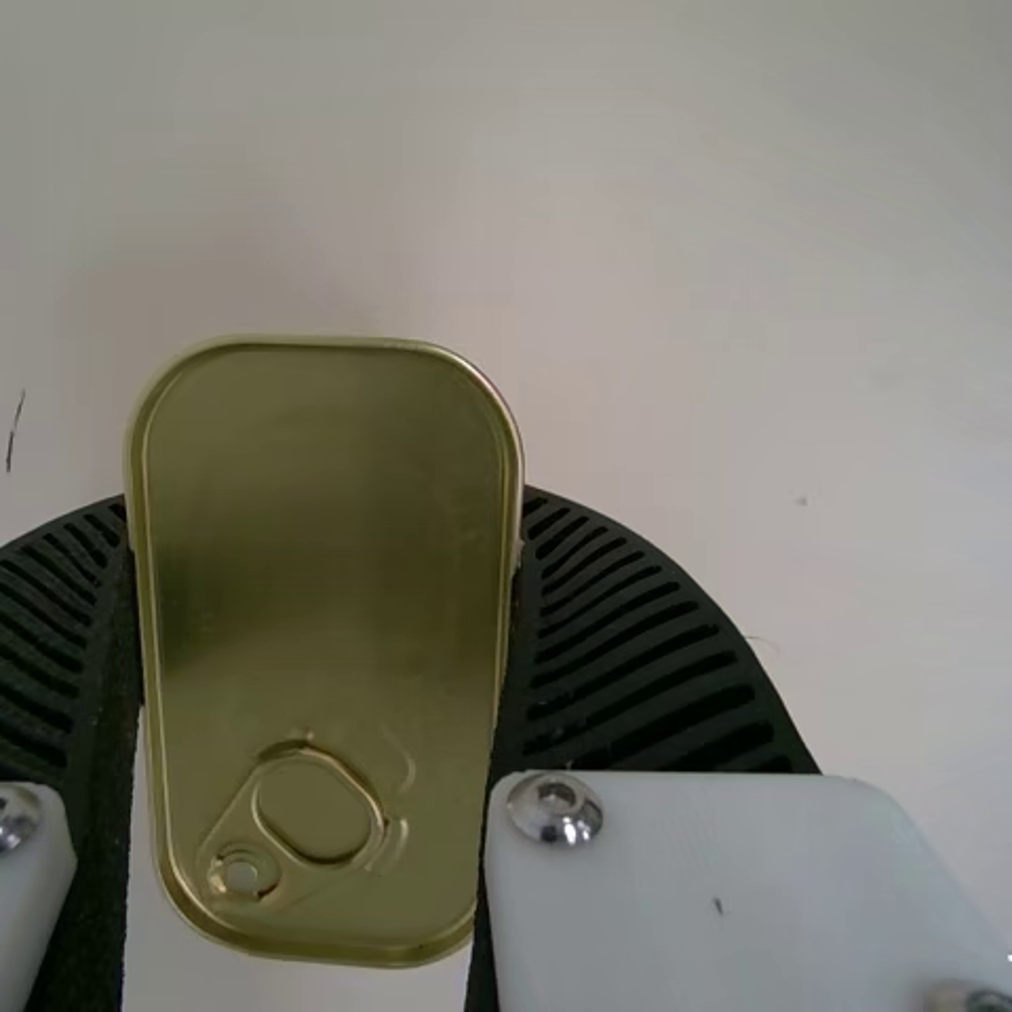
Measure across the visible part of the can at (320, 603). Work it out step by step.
Physical size: about 9.5 cm
Opposite edges: (311, 959), (328, 339)
Size in the image = sqrt((328 - 311)^2 + (959 - 339)^2) = 620 px
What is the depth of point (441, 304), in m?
0.20
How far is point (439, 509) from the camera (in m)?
0.11
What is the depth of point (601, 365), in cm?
19.7
